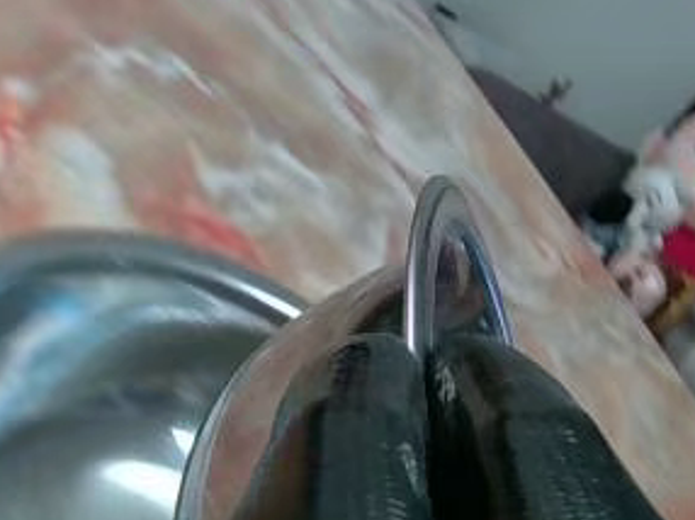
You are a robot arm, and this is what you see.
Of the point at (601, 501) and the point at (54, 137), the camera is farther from the point at (54, 137).
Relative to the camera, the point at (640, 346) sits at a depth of 566 mm.
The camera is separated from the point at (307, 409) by 77 mm.
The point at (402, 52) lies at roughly 641 mm from the camera.
